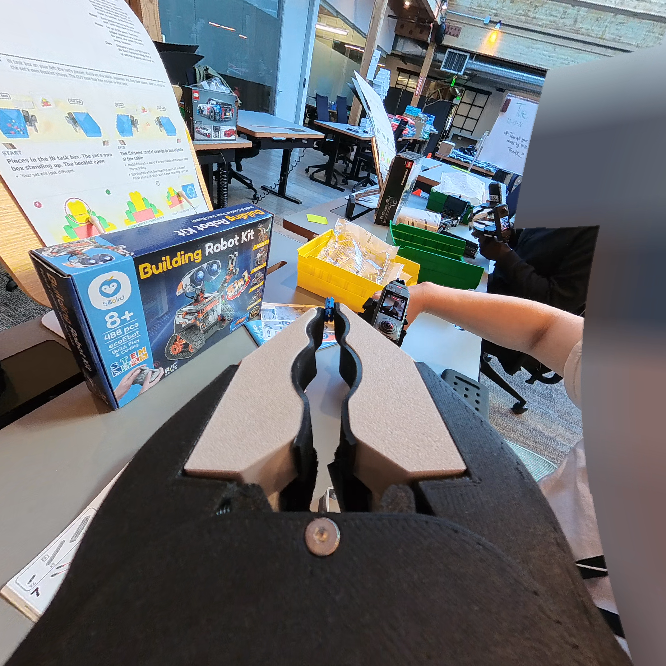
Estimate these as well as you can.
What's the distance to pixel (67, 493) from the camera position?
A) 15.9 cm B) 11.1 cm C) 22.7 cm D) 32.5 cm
D

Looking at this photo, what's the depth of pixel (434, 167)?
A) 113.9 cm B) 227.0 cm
B

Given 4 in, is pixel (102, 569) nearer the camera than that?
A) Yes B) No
A

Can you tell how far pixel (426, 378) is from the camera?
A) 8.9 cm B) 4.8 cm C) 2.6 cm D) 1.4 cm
A

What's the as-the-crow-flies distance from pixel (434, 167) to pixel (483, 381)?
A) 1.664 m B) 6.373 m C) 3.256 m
A

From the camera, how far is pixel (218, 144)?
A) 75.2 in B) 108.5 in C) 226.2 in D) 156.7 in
A

